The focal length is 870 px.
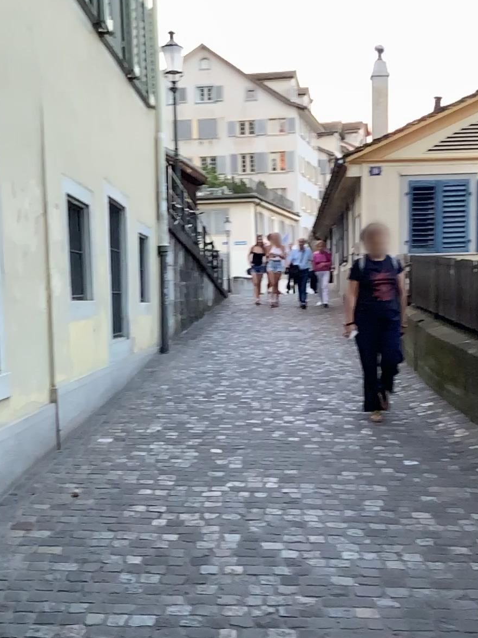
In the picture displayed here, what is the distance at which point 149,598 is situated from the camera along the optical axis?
3.33 metres

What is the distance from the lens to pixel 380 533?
4.15 m

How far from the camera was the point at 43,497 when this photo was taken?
4.60 meters

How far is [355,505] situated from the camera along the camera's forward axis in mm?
4597

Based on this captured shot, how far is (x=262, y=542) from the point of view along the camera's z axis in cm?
400
